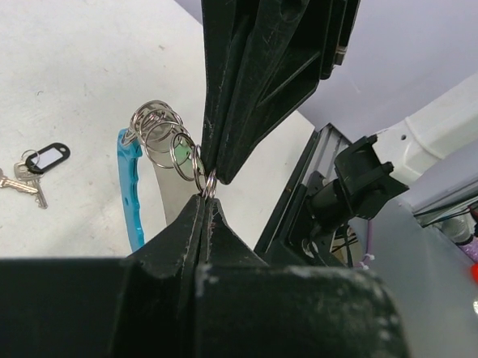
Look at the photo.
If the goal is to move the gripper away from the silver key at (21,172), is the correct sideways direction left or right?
right

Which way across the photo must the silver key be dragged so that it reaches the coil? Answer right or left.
right

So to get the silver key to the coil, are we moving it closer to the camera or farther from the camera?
closer

